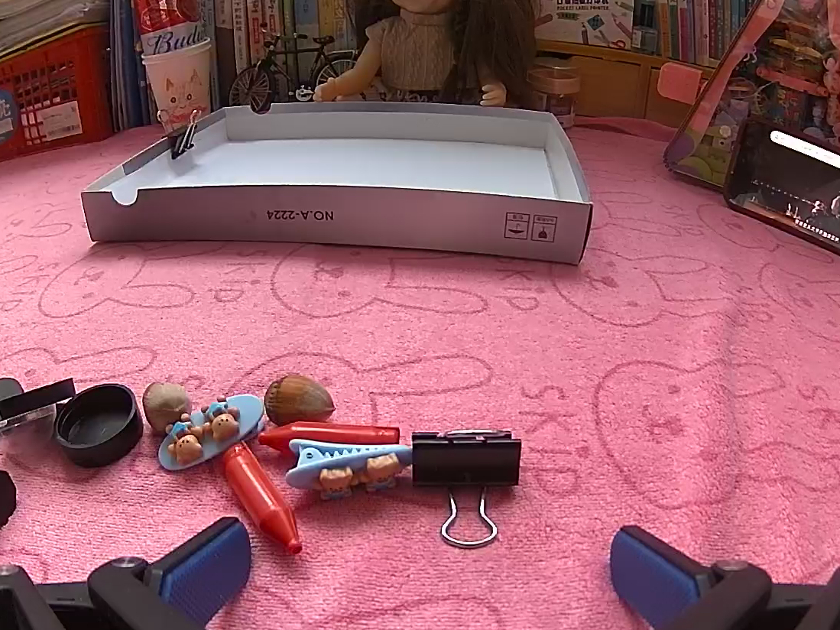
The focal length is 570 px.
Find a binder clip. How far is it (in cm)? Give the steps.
Location: (473, 456)
Endpoints: (466, 430), (466, 548)
Apparent size = 548 - 430 = 118 px
Actual size ≈ 3.5 cm
Distance = focal length · actual size / apparent size = 570 · 3.5 / 118 = 16.9 cm
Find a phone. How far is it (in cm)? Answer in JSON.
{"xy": [787, 180], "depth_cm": 35.9}
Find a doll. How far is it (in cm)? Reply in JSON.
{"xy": [439, 1], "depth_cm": 43.2}
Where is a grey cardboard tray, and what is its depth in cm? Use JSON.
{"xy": [469, 170], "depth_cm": 40.2}
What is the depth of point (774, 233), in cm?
36.5
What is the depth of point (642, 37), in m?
0.510
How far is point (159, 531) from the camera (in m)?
0.158
